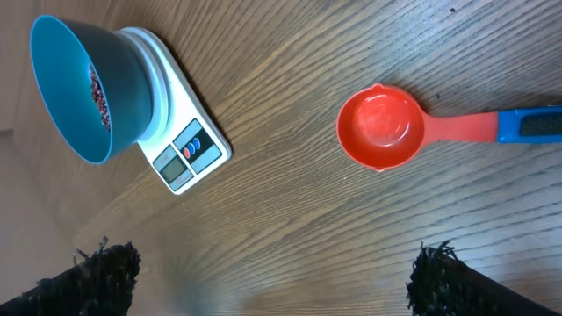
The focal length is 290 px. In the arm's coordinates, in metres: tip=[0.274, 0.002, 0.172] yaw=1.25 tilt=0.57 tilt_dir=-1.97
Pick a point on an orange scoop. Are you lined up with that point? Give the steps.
Orange scoop: at (387, 127)
Where the gripper would land: (394, 131)
Gap right in the image ≈ -0.005 m
Gap up in the image ≈ 0.003 m
Image right, in the arm's axes = (cos(yaw), sin(yaw)) = (cos(1.25), sin(1.25)) = (0.315, 0.949)
Image up, in the arm's axes = (-sin(yaw), cos(yaw)) = (-0.949, 0.315)
Move = gap right × image right + gap up × image up = -0.005 × (0.315, 0.949) + 0.003 × (-0.949, 0.315) = (-0.004, -0.004) m
Goal = tip + move = (0.274, 0.002) + (-0.004, -0.004) = (0.270, -0.002) m
Distance to move = √((-0.004)² + (-0.004)²) = 0.006 m
Lined up (within 0.02 m)? 0.006 < 0.02, so yes
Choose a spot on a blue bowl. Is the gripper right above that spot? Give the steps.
Blue bowl: at (61, 61)
Where the gripper would land: (394, 131)
Gap right in the image ≈ -0.400 m
Gap up in the image ≈ 0.044 m
Image right, in the arm's axes = (cos(yaw), sin(yaw)) = (cos(1.25), sin(1.25)) = (0.315, 0.949)
Image up, in the arm's axes = (-sin(yaw), cos(yaw)) = (-0.949, 0.315)
Move = gap right × image right + gap up × image up = -0.400 × (0.315, 0.949) + 0.044 × (-0.949, 0.315) = (-0.168, -0.366) m
Goal = tip + move = (0.274, 0.002) + (-0.168, -0.366) = (0.106, -0.364) m
Distance to move = √((-0.168)² + (-0.366)²) = 0.403 m
Lined up (within 0.02 m)? 0.403 ≥ 0.02, so no
